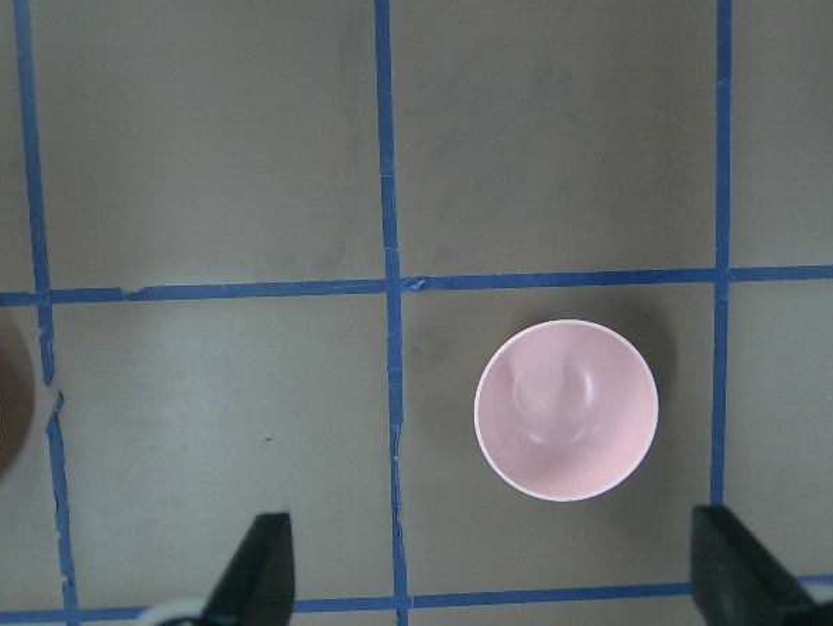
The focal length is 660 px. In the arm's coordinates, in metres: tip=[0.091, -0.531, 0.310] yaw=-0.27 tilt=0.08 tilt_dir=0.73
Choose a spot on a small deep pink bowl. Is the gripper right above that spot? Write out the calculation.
Small deep pink bowl: pixel (564, 409)
Going straight down, the gripper lands at: (442, 353)
Offset right in the picture ≈ 0.087 m
Offset up in the picture ≈ -0.042 m
Picture right, in the arm's axes = (cos(yaw), sin(yaw)) = (cos(-0.27), sin(-0.27)) = (0.964, -0.267)
Picture up, in the arm's axes = (-sin(yaw), cos(yaw)) = (0.267, 0.964)
Move = offset right × picture right + offset up × picture up = 0.087 × (0.964, -0.267) + (-0.042) × (0.267, 0.964) = (0.073, -0.064) m
New position = tip + move = (0.091, -0.531) + (0.073, -0.064) = (0.164, -0.595) m
Length of the move = √(0.073² + (-0.064)²) = 0.097 m
Lined up (within 0.02 m)? 0.097 ≥ 0.02, so no
